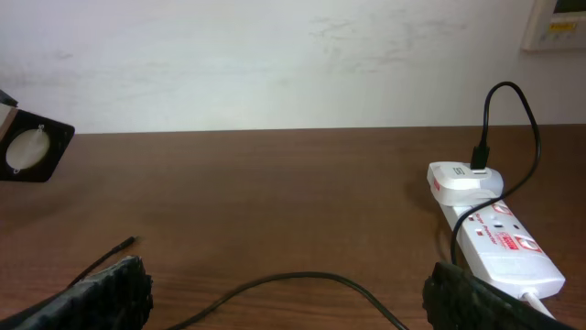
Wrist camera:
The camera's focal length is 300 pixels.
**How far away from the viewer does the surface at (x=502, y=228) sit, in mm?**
303 mm.

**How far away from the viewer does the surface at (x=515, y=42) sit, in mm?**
514 mm.

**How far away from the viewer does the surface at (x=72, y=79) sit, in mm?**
629 mm.

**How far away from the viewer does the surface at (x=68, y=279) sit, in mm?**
315 mm.

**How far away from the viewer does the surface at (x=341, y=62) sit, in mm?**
562 mm.

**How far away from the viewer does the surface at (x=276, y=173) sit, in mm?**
479 mm.

